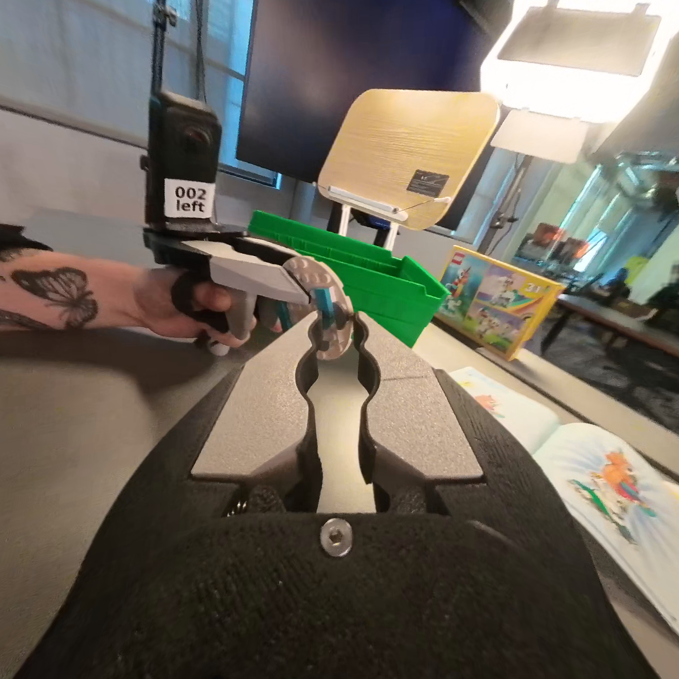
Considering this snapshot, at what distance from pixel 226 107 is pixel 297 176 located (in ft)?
4.987

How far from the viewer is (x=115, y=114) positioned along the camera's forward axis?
2.007 metres

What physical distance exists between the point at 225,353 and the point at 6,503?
158mm

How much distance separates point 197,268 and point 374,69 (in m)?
1.745

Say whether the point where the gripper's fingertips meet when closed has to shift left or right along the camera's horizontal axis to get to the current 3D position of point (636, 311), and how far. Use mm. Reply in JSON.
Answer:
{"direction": "right", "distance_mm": 4040}

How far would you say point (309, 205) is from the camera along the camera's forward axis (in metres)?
2.645

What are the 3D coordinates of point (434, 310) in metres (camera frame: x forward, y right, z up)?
(0.351, 0.118, 0.036)

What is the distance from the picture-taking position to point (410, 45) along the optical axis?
1376 millimetres

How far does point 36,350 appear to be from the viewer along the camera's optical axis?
0.722 feet

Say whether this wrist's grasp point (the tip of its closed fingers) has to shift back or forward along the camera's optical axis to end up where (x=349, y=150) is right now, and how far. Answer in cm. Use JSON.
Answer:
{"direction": "forward", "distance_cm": 47.9}

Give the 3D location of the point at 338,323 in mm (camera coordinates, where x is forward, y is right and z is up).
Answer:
(156, 0, 9)

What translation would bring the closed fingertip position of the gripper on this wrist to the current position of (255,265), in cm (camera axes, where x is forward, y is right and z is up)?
(1.1, -4.8, 2.9)

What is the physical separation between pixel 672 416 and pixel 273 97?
3391mm

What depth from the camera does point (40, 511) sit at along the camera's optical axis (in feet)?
0.445

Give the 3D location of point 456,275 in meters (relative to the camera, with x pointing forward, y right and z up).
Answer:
(0.551, 0.225, 0.124)

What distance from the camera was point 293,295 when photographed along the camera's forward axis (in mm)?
158

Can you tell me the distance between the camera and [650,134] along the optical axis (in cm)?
332.3

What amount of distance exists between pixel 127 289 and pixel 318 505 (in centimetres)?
22.2

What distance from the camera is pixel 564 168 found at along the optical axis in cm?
439.4

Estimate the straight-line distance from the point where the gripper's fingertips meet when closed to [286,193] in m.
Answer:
3.133

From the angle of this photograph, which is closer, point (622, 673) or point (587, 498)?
point (622, 673)

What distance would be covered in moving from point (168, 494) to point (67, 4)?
3.026 meters

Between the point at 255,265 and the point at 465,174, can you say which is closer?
the point at 255,265

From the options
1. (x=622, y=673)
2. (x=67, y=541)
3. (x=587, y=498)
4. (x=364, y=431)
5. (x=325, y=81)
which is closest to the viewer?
(x=622, y=673)

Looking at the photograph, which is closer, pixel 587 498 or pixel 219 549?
pixel 219 549

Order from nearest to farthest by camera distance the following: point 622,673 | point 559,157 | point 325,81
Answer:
point 622,673
point 559,157
point 325,81

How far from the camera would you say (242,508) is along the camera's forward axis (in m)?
0.062
